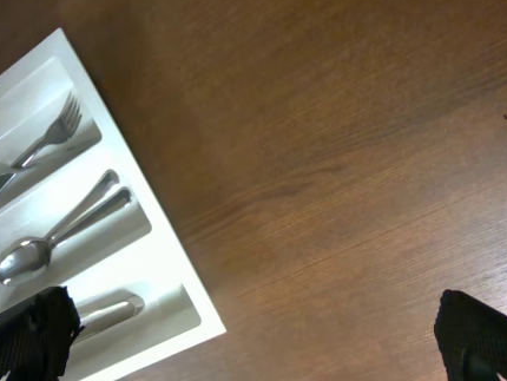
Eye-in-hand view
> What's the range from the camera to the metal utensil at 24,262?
About 44.0 centimeters.
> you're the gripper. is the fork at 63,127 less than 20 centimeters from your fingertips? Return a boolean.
False
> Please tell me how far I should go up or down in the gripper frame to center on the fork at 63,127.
It's 6.6 centimeters down in the gripper's frame.
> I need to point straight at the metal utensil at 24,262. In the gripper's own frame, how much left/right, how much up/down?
Go 26.6 centimeters left and 21.2 centimeters down.
